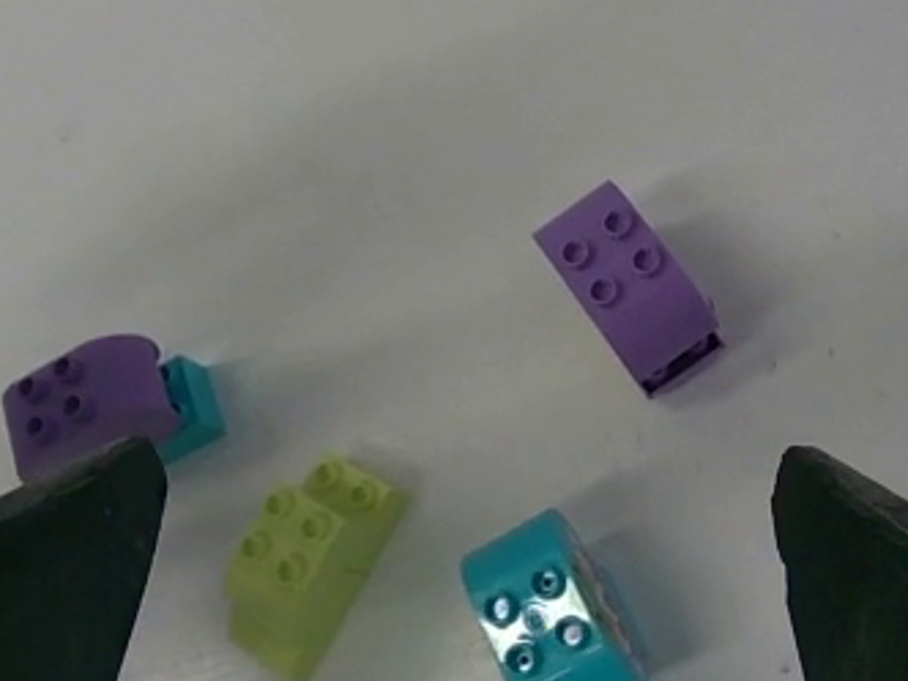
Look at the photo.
> Where's the teal brick @ 553,627 relative to the claw, left or right?
For the teal brick @ 553,627, it's right.
> Where's the lime brick @ 315,556 relative to the claw, left or right?
For the lime brick @ 315,556, it's left.
> depth of the teal brick @ 553,627
A rough figure will do.
Roughly 30 centimetres from the viewpoint.
> Tell me the distance from the viewpoint to the lime brick @ 315,556. A rough figure will do.
Its depth is about 35 centimetres.
